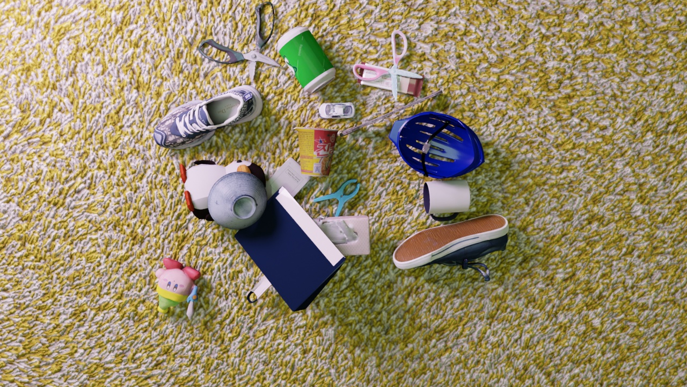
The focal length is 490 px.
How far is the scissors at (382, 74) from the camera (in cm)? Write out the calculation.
Edge pixels: (352, 67), (420, 95)
Physical span across the view ≈ 17.6 cm
Span in the image = √((420 − 352)² + (95 − 67)²) = 74 px
Depth = focal length × physical span ÷ span in the image = 490 × 17.6 ÷ 74 = 116.5 cm
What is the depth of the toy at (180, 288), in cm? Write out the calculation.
Edge pixels: (166, 257), (166, 312)
Physical span across the view ≈ 13.5 cm
Span in the image = 312 − 257 = 55 px
Depth = focal length × physical span ÷ span in the image = 490 × 13.5 ÷ 55 = 120.3 cm
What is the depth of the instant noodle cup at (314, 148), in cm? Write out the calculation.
Edge pixels: (315, 128), (315, 176)
Physical span across the view ≈ 11.5 cm
Span in the image = 176 − 128 = 48 px
Depth = focal length × physical span ÷ span in the image = 490 × 11.5 ÷ 48 = 117.4 cm
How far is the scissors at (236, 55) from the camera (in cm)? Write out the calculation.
Edge pixels: (199, 52), (273, 5)
Physical span across the view ≈ 20.9 cm
Span in the image = √((273 − 199)² + (52 − 5)²) = 88 px
Depth = focal length × physical span ÷ span in the image = 490 × 20.9 ÷ 88 = 116.4 cm
